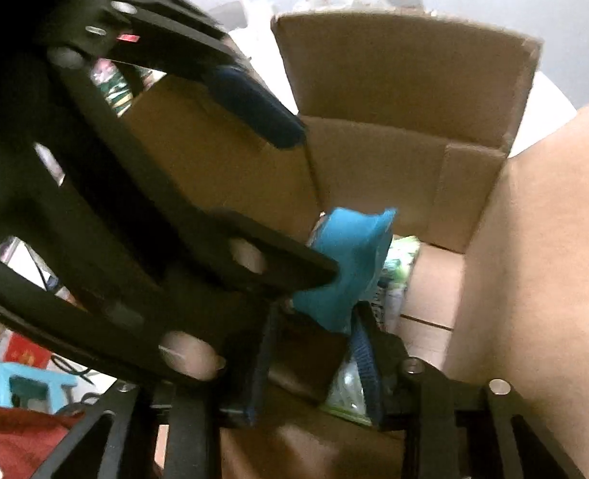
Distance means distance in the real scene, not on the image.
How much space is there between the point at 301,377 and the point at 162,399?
5.23 inches

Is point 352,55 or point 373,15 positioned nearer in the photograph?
point 373,15

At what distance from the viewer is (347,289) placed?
0.12m

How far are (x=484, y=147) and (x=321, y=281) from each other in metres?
0.11

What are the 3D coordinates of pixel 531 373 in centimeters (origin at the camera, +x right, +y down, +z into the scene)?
(7.8, 4.5, 6.6)

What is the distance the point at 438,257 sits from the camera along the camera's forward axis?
214 mm

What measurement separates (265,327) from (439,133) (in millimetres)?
126

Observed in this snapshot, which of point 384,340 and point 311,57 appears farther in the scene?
point 311,57

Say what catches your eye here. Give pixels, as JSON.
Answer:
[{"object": "small blue plastic stool", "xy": [20, 383]}]

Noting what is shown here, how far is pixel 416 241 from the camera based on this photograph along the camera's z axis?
0.21 meters

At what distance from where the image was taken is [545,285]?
7.7 cm

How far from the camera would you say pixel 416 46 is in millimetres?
99

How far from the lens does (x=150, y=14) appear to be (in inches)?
2.50

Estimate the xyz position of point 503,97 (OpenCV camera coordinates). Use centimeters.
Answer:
(9.2, -6.3, 9.6)

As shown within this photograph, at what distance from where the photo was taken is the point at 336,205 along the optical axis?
23.2 cm

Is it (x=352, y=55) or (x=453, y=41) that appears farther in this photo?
(x=352, y=55)

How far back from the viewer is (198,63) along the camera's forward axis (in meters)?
0.09

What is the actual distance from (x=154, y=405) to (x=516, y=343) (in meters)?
0.12
